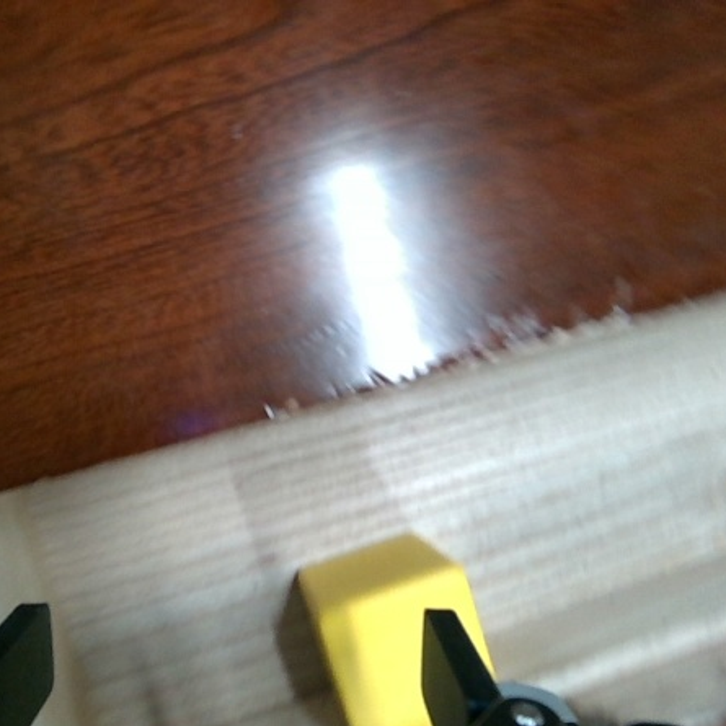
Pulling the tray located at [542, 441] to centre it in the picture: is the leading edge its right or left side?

Left.

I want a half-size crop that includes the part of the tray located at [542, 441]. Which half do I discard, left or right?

Left.

